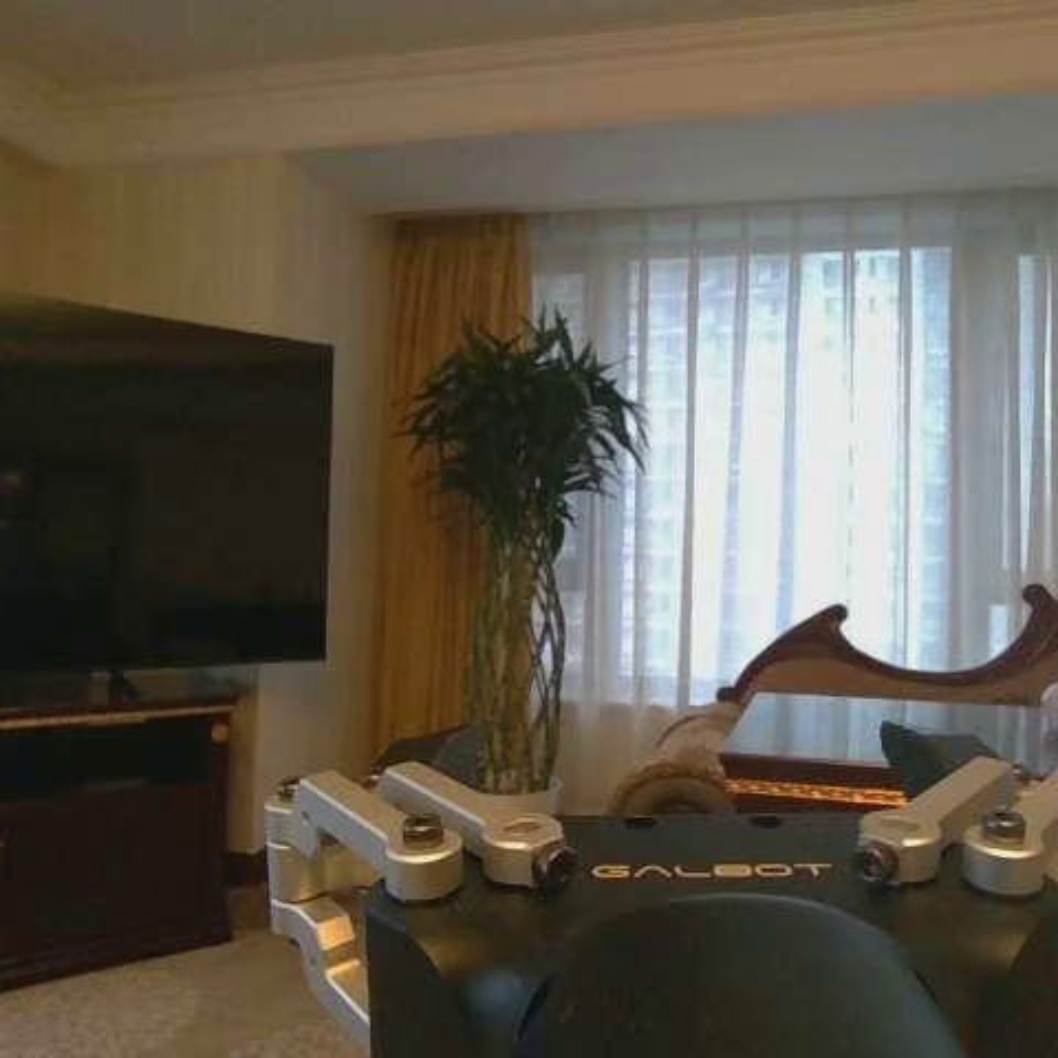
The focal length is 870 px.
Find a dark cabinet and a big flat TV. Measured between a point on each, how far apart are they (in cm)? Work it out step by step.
Dark cabinet: pixel (62, 847), depth ≈ 202.6 cm
Big flat TV: pixel (117, 497), depth ≈ 218.4 cm
Offset across the image ≈ 83.5 cm
Depth offset = 218.4 − 202.6 = 15.8 cm
Total distance = √(offset across the image² + depth offset²) = √(83.5² + 15.8²) = 85.0 cm
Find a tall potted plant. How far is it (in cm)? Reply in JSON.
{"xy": [514, 532], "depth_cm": 255.9}
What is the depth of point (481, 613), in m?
2.551
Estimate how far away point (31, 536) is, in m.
2.062
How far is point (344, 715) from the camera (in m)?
3.100
